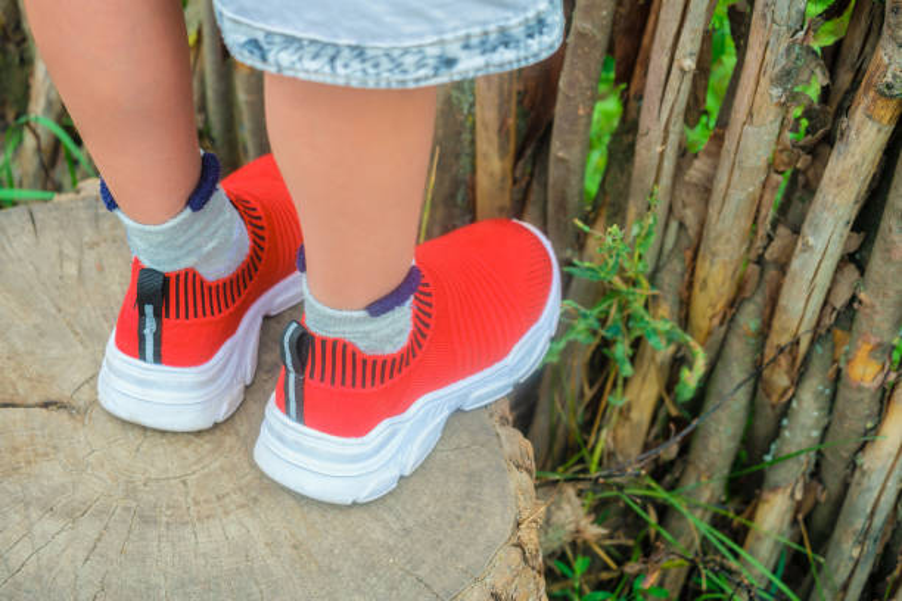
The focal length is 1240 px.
Q1. Do you know how wide the knitted red shoe upper near (444, 329) is? Report lengths in mm.
A1. Measured across, the knitted red shoe upper near (444, 329) comes to 67 mm.

Q2. Measure the width of the red sneaker near (422, 382) from the image. Report lengths in mm.
A2. In reality, the red sneaker near (422, 382) is 83 mm wide.

Q3. Give me the depth of the knitted red shoe upper near (444, 329). Report lengths in mm.
A3. The z-distance from the camera to the knitted red shoe upper near (444, 329) is 597 mm.

